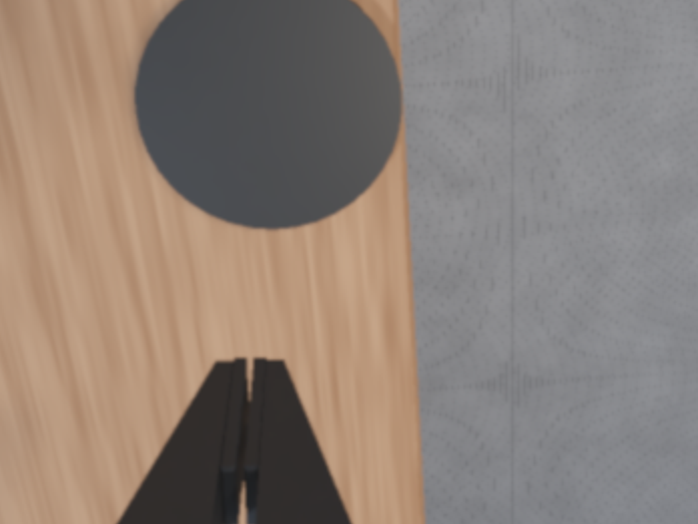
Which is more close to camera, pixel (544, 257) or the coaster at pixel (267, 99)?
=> the coaster at pixel (267, 99)
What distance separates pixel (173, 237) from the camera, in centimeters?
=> 30.7 cm
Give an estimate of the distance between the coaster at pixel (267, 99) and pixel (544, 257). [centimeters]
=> 79.8 cm
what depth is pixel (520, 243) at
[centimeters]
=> 101.8 cm
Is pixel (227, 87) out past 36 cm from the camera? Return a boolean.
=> false
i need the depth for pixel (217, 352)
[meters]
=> 0.331 m
